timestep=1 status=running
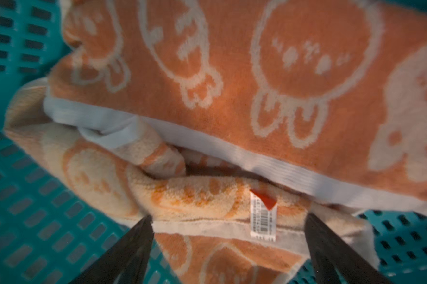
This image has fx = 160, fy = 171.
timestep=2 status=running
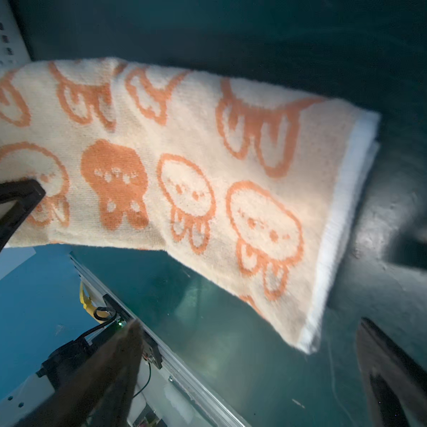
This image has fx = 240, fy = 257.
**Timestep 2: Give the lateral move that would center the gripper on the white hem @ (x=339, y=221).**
Roughly 0.04 m to the right for the white hem @ (x=339, y=221).

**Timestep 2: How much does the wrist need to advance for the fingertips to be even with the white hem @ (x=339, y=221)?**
Roughly 0.03 m.

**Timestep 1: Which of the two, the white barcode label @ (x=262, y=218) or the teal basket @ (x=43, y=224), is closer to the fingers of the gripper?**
The white barcode label, it's closer.

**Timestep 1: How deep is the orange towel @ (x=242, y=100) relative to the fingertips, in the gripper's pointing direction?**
0.02 m forward.

